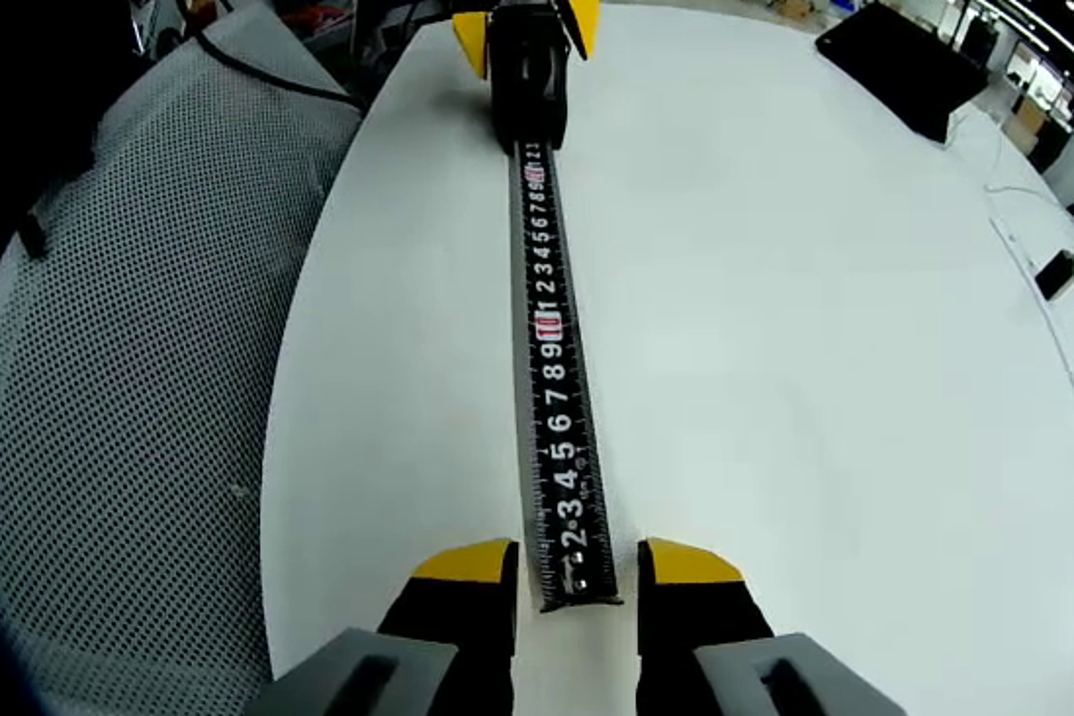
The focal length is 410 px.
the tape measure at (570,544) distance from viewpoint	11.9cm
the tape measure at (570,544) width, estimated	2.5cm
